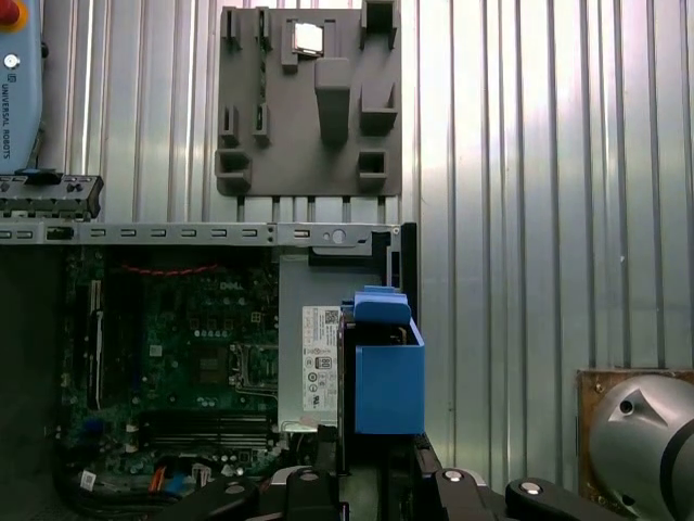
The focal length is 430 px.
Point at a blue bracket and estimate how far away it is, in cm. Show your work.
Position in the image: (388, 391)
Edge pixels: (356, 361), (424, 360)
Apparent size = √((424 - 356)² + (361 - 360)²) = 68 px
Real size ≈ 2.0 cm
Depth = focal length · real size / apparent size = 430 · 2.0 / 68 = 12.6 cm
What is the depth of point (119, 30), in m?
0.490
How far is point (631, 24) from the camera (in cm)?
50.2
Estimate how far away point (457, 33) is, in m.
0.498
